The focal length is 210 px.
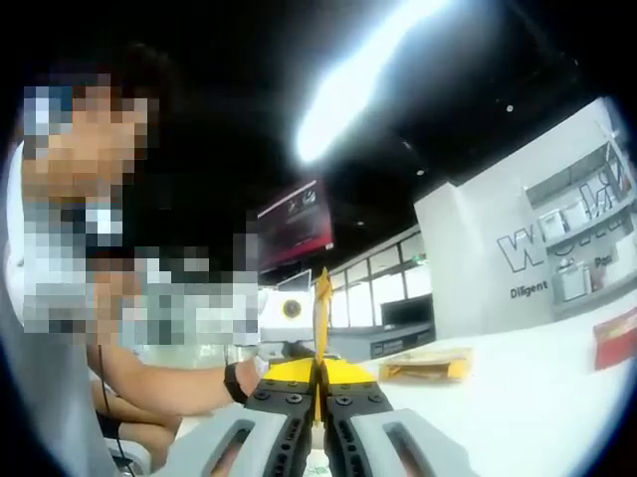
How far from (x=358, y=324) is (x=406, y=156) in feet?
12.094

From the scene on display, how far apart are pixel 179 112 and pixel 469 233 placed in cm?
363.1

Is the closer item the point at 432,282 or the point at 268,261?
the point at 268,261

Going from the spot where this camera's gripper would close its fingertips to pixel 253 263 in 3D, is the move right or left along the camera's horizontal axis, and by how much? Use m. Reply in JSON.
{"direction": "left", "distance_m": 0.333}

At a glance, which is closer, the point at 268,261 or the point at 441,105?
the point at 268,261

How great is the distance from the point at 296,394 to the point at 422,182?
3268 millimetres

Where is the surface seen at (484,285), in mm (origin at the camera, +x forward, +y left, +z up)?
(1975, -2018, -335)

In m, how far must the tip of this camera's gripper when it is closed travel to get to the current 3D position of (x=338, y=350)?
2.569

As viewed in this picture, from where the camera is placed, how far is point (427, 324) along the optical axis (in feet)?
8.470

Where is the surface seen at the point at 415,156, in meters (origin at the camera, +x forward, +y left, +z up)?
(2.274, -1.237, 1.326)

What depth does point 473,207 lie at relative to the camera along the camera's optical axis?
2183mm

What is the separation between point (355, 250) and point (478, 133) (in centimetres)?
353.4

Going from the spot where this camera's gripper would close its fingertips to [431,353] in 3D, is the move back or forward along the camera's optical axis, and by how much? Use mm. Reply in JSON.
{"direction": "forward", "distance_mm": 378}

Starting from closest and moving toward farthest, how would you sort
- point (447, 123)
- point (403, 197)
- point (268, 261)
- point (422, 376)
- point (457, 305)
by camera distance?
point (422, 376) < point (268, 261) < point (447, 123) < point (457, 305) < point (403, 197)

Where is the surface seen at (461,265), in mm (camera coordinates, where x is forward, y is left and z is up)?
(2291, -1849, -96)

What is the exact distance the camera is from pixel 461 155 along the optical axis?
216.7 cm

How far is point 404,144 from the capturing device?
210.3 centimetres

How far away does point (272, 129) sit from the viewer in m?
1.781

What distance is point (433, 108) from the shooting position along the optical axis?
159.8 cm

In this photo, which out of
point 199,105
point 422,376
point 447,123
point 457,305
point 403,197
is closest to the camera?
point 422,376

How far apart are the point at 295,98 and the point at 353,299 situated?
4319 mm

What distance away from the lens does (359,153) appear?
7.301 ft

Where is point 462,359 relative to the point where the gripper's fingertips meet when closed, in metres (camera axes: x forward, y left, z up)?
(0.230, -0.316, -0.177)

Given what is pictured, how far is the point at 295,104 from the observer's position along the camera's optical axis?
156.3 centimetres

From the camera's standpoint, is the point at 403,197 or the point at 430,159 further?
the point at 403,197

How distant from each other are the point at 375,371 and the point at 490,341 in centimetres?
50.1

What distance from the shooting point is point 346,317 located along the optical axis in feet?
16.289
